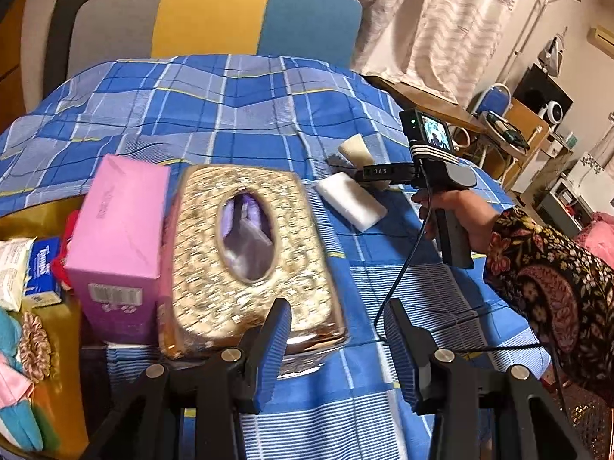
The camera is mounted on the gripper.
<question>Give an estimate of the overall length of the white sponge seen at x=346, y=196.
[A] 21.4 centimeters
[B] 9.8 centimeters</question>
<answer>B</answer>
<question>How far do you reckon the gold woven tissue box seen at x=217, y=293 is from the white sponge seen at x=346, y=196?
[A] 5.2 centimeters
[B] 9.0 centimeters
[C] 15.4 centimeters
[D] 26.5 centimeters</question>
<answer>D</answer>
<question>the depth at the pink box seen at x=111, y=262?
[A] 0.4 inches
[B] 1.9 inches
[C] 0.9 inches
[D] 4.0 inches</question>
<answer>D</answer>
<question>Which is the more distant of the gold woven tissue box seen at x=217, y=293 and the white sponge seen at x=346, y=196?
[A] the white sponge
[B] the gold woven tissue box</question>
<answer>A</answer>
